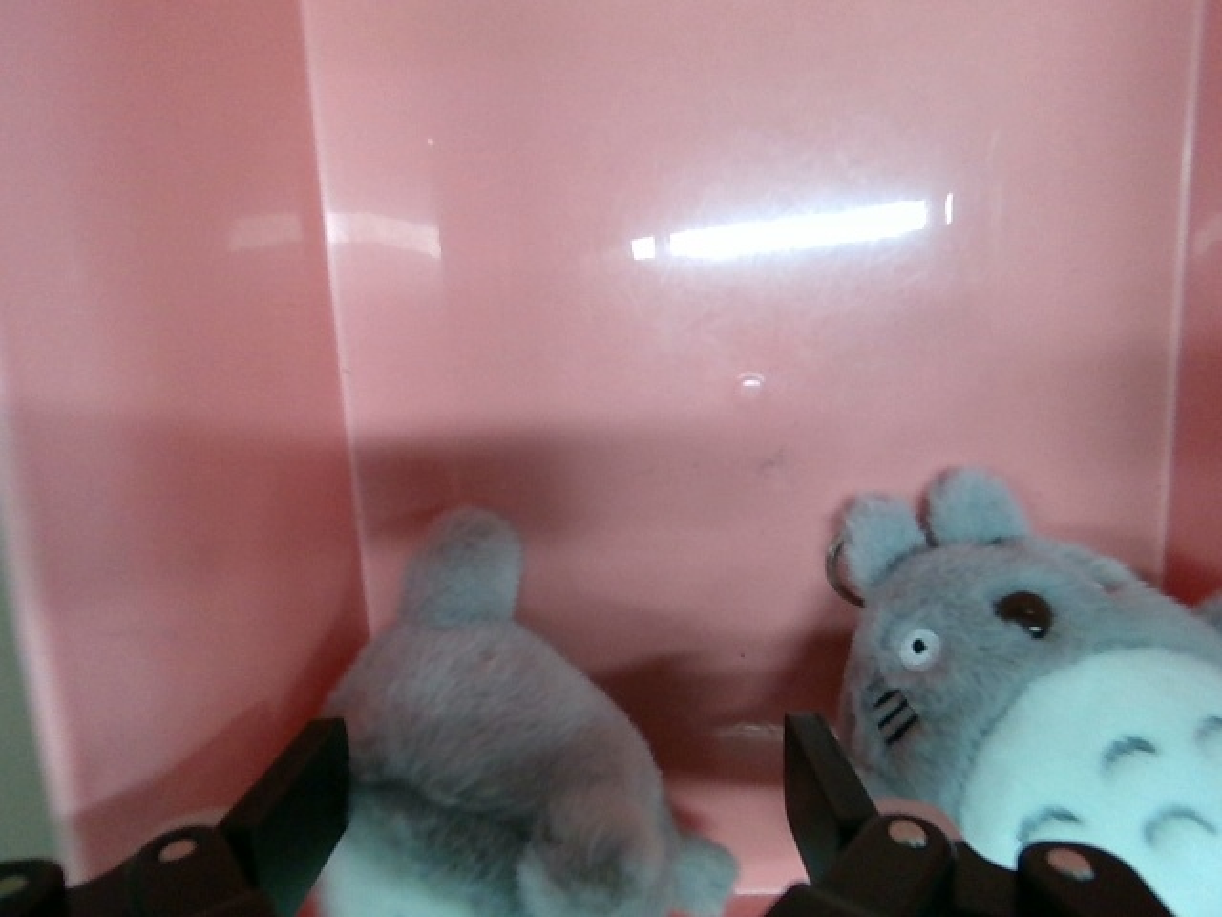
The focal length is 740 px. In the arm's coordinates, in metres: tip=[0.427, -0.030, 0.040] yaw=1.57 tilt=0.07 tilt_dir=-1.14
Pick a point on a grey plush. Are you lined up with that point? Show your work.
Grey plush: at (499, 765)
Where the gripper would land: (566, 730)
Offset right in the image ≈ -0.010 m
Offset up in the image ≈ 0.004 m
Image right, in the arm's axes = (cos(yaw), sin(yaw)) = (cos(1.57), sin(1.57)) = (0.001, 1.000)
Image up, in the arm's axes = (-sin(yaw), cos(yaw)) = (-1.000, 0.001)
Move = offset right × image right + offset up × image up = -0.010 × (0.001, 1.000) + 0.004 × (-1.000, 0.001) = (-0.004, -0.010) m
New position = tip + move = (0.427, -0.030) + (-0.004, -0.010) = (0.423, -0.040) m
Distance to move = √((-0.004)² + (-0.010)²) = 0.011 m
Lined up (within 0.02 m)? 0.011 < 0.02, so yes
